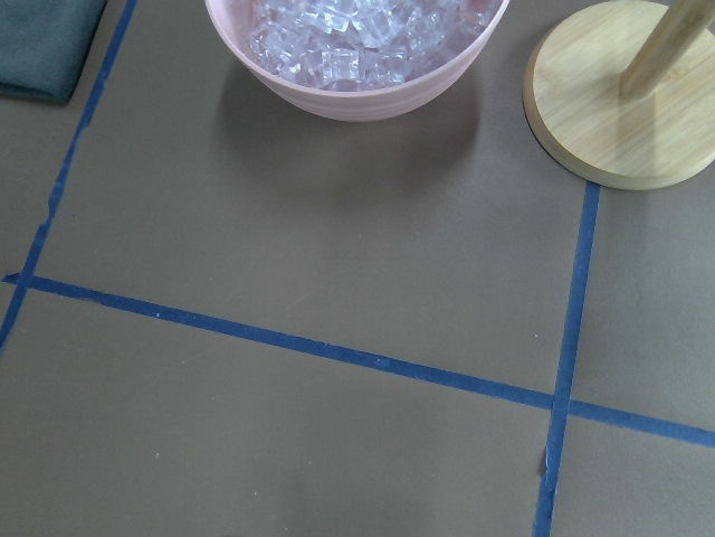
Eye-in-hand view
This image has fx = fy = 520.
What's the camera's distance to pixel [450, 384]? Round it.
Around 35cm.
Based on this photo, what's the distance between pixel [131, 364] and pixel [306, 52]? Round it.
Around 25cm.
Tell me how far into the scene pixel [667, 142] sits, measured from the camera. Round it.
Around 36cm.
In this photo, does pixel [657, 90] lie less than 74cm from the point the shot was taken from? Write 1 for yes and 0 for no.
1
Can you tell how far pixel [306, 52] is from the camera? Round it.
Around 35cm.
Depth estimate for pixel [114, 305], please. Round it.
Around 38cm.
